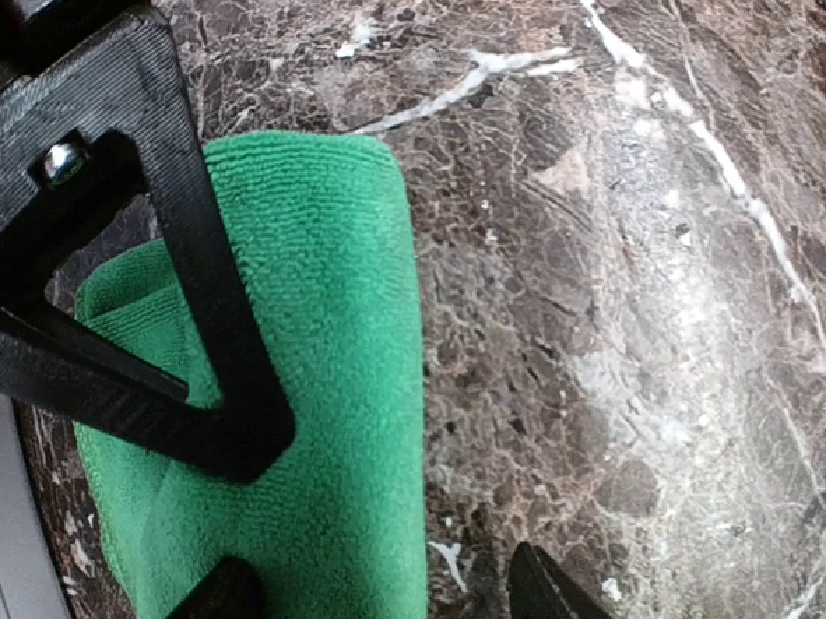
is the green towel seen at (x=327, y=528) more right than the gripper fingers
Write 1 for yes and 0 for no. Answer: 0
